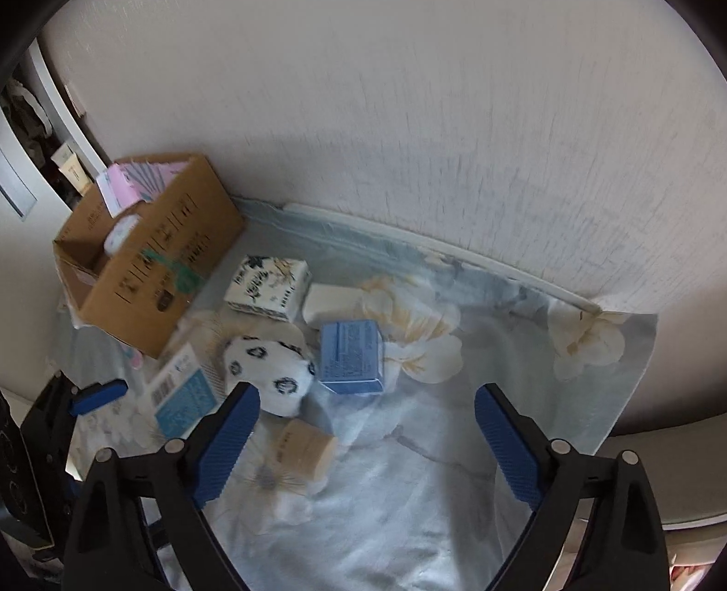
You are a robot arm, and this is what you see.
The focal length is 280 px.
I'm trying to figure out if the surface at (206, 408) or the surface at (223, 343) is closer to the camera. Which? Use a full sentence. Between the surface at (223, 343) and the surface at (206, 408), the nearer to the camera turns out to be the surface at (206, 408).
I'm trying to figure out if the surface at (371, 511) or the surface at (378, 282) is closer to the camera. Which? Use a full sentence. Between the surface at (378, 282) and the surface at (371, 511), the nearer to the camera turns out to be the surface at (371, 511).
I'm trying to figure out if the surface at (336, 504) or the surface at (157, 353) is closer to the camera. Which? Use a full sentence. Between the surface at (157, 353) and the surface at (336, 504), the nearer to the camera turns out to be the surface at (336, 504).
How far back from the lens is the surface at (247, 173) (mm)? A rough figure will do. Use a full sentence. The estimated depth of the surface at (247, 173) from the camera is 223 millimetres.
How far from the surface at (223, 343) is the surface at (371, 511) (mm)? A rough figure will do. Use a full sentence. From the surface at (371, 511) to the surface at (223, 343) it is 166 millimetres.
how far the surface at (247, 173) from the surface at (206, 408)
(Unit: mm) A rough figure will do. Use a full sentence. Measured in 3D, the distance from the surface at (247, 173) to the surface at (206, 408) is 197 millimetres.
